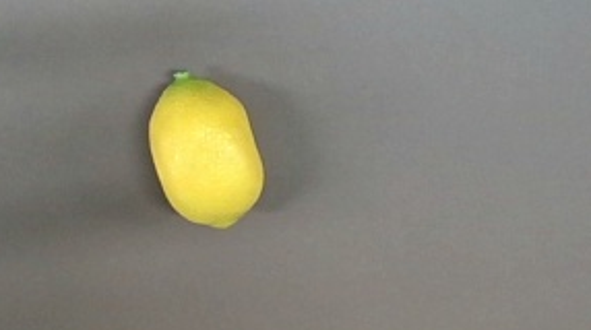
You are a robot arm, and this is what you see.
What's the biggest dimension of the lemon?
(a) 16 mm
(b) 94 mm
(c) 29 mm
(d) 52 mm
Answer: b
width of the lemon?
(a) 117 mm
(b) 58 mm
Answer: b
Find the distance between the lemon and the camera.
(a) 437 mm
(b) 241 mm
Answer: a
